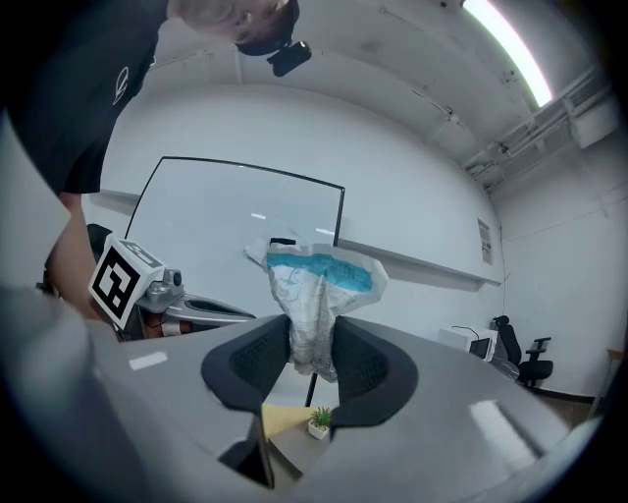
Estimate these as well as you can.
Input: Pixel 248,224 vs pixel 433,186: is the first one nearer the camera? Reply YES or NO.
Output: YES
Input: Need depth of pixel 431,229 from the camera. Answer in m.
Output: 1.105
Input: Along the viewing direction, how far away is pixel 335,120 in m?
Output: 1.187
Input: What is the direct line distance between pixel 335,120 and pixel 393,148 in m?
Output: 0.665
